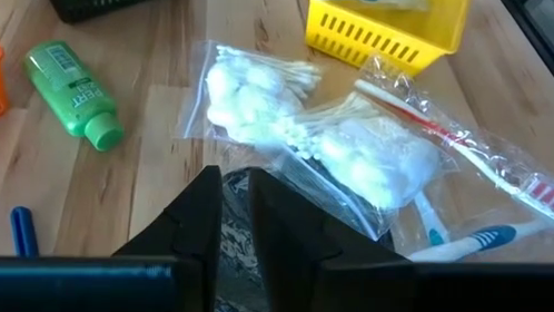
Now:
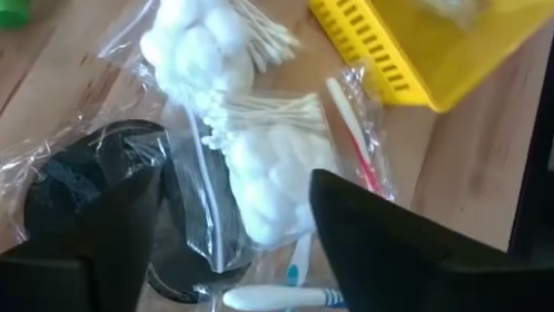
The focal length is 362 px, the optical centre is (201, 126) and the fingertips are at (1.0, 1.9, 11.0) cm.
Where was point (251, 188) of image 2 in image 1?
[356, 167]
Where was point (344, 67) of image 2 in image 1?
[359, 70]
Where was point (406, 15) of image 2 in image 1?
[379, 18]
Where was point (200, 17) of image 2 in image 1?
[242, 78]
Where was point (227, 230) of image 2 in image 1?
[359, 204]
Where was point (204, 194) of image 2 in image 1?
[326, 187]
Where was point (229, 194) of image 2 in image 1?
[340, 183]
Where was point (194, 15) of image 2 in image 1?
[237, 79]
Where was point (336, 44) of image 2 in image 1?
[344, 58]
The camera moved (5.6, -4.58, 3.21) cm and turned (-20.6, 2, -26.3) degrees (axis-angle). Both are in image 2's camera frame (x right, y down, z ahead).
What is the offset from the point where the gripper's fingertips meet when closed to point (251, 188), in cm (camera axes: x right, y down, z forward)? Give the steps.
Match in image 1: (356, 167)
Lens distortion: small
With the camera's turn undone = (356, 167) rotated by (20.6, -2, 26.3) degrees = (336, 101)
Disparity in y = 101 - 188 = -87 px
Pixels from centre = 101 - 126 = -25 px
Depth = (focal length · move down - pixels from centre · move ahead) / disparity = (362 · (-4.58) - (-25) · 3.21) / (-87) = (-1657.96 - (-80.25)) / (-87) = -1577.71 / (-87) = 18.1 cm
Right of the camera = (x - centre x) · depth / focal length = (251 - 201) · 18.1 / 362 = 2.5 cm
Down from the camera = (y - centre y) · depth / focal length = (188 - 126) · 18.1 / 362 = 3.1 cm
From the fingertips = (right, down, depth) - fingertips = (2.5, 3.1, 18.1) - (1.0, 1.9, 11.0) = (1.5, 1.2, 7.1) cm
Between the fingers? no
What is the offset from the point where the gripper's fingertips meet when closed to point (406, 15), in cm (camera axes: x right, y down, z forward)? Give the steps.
Match in image 1: (379, 18)
Lens distortion: small
With the camera's turn undone = (379, 18) rotated by (20.6, -2, 26.3) degrees = (452, -31)
Disparity in x = 452 - 406 = 46 px
Pixels from centre = 452 - 201 = 251 px
Depth = (focal length · move right - pixels from centre · move ahead) / disparity = (362 · 5.6 - 251 · 3.21) / 46 = (2027.2 - 805.71) / 46 = 1221.49 / 46 = 26.6 cm
Right of the camera ≈ 15.3 cm
Down from the camera ≈ -8.3 cm
From the fingertips = (right, down, depth) - fingertips = (15.3, -8.3, 26.6) - (1.0, 1.9, 11.0) = (14.3, -10.2, 15.6) cm
Between the fingers? no
